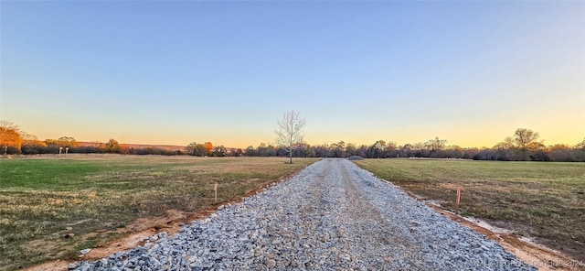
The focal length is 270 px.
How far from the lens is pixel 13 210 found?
11.6m

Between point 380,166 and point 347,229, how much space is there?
5089 cm

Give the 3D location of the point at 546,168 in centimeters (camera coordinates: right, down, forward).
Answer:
(4695, 617, 5078)

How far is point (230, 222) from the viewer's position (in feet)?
34.2

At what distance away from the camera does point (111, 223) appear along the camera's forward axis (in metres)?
10.1

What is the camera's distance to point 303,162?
70062mm

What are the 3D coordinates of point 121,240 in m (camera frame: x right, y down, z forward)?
(-5.15, 3.14, 8.24)

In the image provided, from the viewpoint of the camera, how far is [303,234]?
9.02m

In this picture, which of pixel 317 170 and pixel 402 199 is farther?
pixel 317 170

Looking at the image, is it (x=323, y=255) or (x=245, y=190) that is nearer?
(x=323, y=255)

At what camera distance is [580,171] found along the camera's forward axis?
44719 millimetres

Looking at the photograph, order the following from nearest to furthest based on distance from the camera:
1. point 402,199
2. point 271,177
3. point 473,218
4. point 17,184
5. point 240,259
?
point 240,259 → point 473,218 → point 402,199 → point 17,184 → point 271,177

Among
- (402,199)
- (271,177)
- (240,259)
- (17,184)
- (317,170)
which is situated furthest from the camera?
(317,170)

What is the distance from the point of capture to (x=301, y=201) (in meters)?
14.9

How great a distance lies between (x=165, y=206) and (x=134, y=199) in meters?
2.82

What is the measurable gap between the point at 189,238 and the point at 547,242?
1187cm

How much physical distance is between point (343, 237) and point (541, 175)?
4160cm

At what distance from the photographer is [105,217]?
431 inches

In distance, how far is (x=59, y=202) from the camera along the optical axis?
13.4m

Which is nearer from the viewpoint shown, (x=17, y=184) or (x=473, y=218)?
(x=473, y=218)

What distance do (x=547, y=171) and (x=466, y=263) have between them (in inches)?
2006

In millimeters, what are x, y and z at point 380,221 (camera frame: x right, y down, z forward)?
(3597, 3485, 11188)

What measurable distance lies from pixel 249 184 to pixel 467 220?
1505cm
